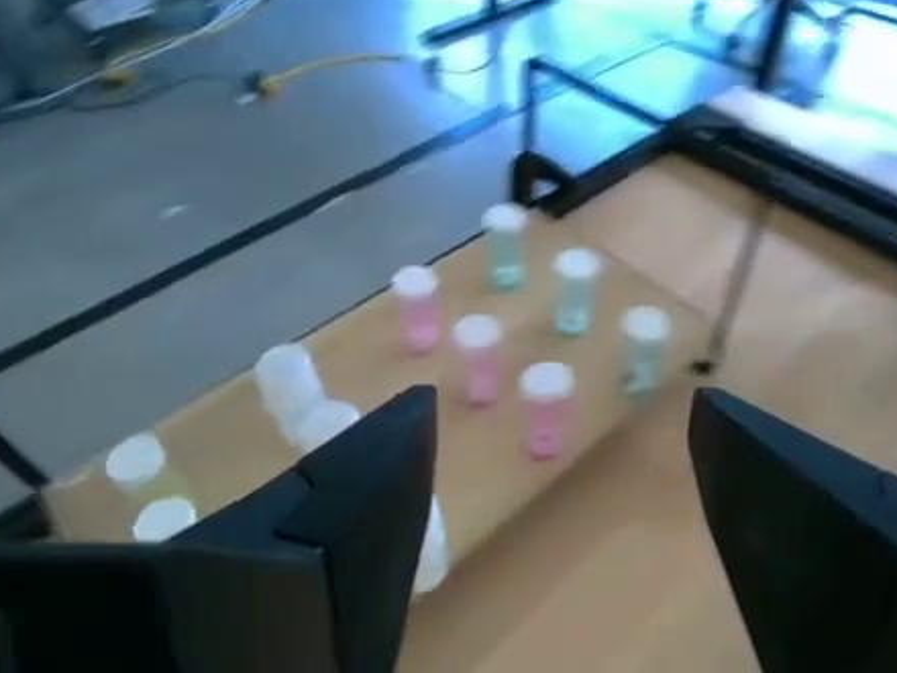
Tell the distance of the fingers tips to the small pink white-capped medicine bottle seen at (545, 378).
25 centimetres
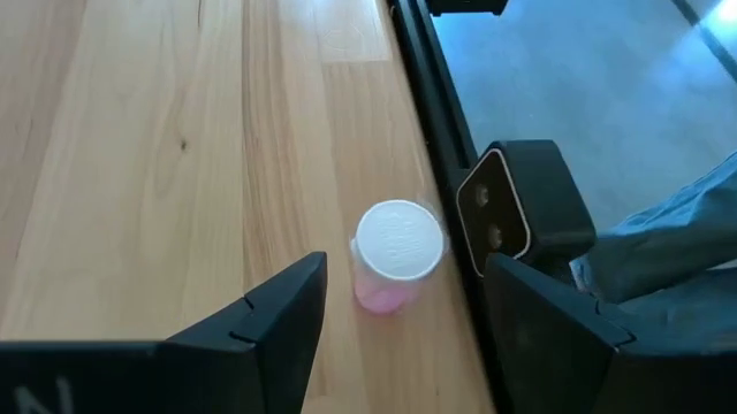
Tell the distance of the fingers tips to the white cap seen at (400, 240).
1 centimetre
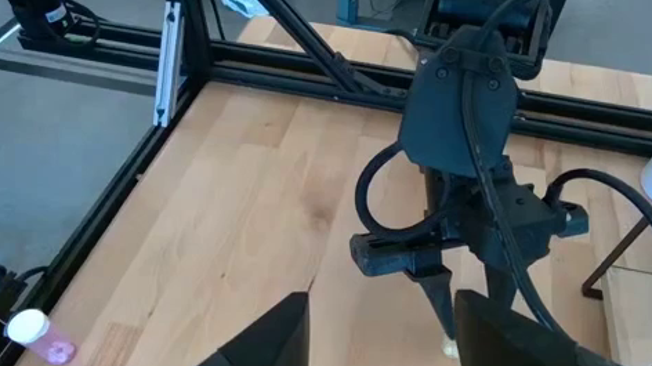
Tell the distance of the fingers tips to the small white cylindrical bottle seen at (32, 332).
36 centimetres
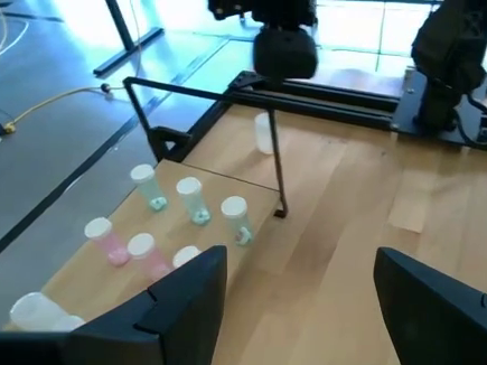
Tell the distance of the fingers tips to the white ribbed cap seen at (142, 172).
36 centimetres
